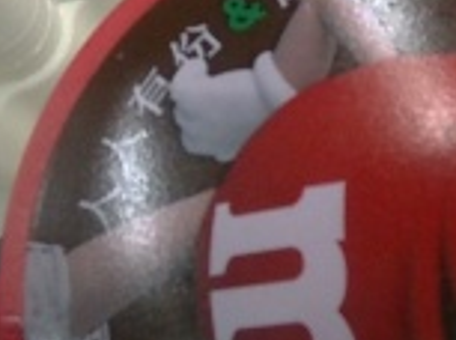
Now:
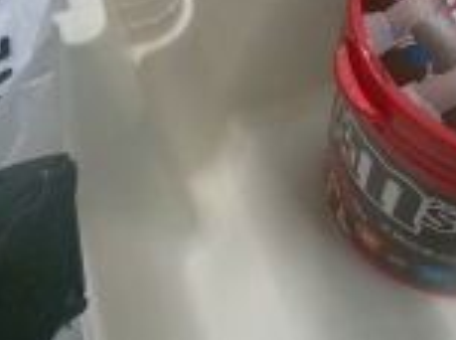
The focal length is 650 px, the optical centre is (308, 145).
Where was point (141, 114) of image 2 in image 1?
out of view
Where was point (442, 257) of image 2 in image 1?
hidden
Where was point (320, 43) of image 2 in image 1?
hidden
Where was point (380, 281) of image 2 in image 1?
hidden
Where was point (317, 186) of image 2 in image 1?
hidden
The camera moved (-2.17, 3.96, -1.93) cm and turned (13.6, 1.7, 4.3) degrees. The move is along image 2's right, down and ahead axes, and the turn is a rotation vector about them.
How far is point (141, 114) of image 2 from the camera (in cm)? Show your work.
Match in image 1: out of view, so can't triangulate
Depth by eye ≈ 12.0 cm
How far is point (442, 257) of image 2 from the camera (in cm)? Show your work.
Match in image 1: hidden, so can't triangulate
Depth by eye ≈ 13.7 cm
